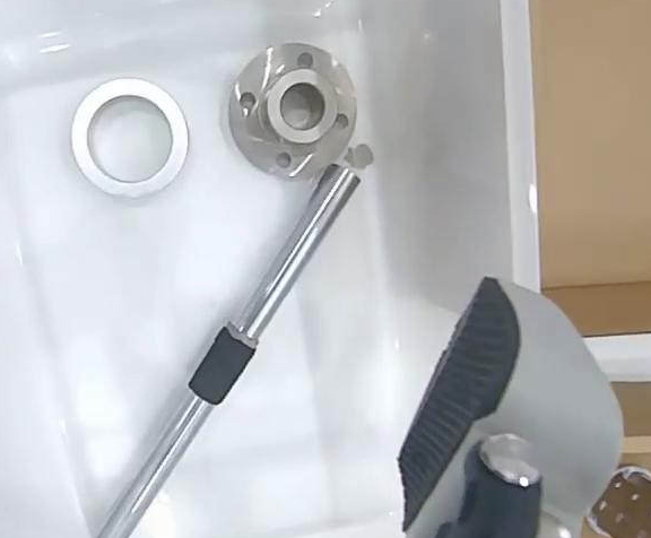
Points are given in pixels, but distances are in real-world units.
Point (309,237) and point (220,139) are 2.5 in apart.
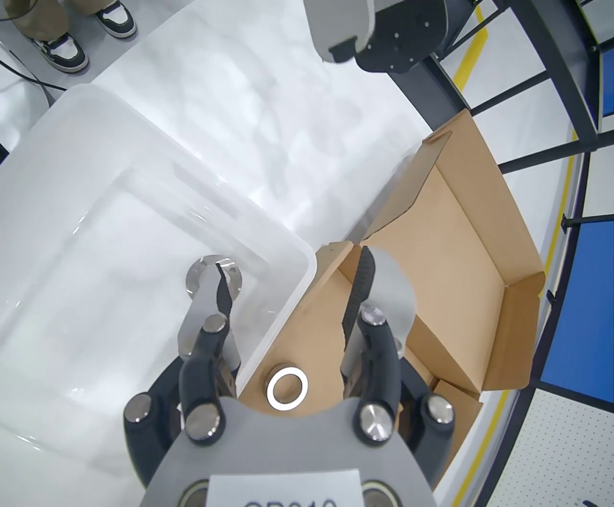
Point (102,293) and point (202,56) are 10.6 in apart.
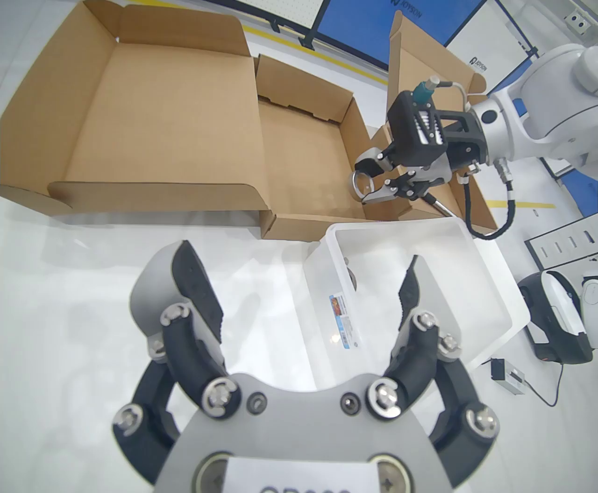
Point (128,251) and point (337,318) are 9.7 in apart.
